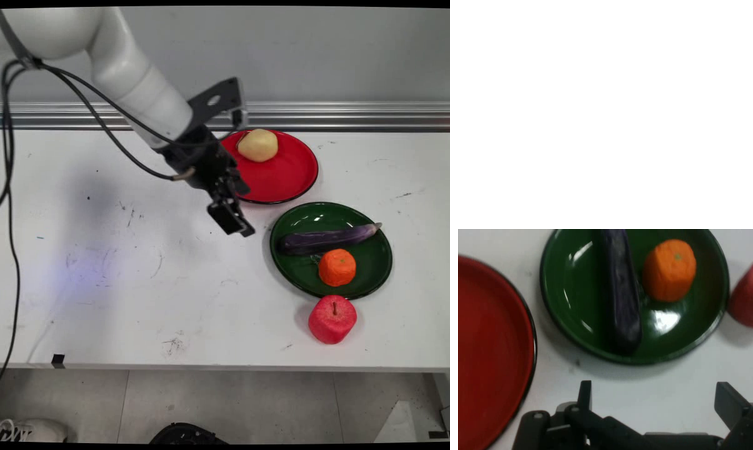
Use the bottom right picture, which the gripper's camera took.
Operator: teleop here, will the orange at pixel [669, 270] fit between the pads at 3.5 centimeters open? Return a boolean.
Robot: False
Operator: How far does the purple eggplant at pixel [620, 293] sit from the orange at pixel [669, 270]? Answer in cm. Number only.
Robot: 6.0
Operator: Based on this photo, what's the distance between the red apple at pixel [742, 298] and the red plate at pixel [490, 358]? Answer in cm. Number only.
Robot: 29.5
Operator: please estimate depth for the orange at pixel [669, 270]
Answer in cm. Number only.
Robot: 31.1
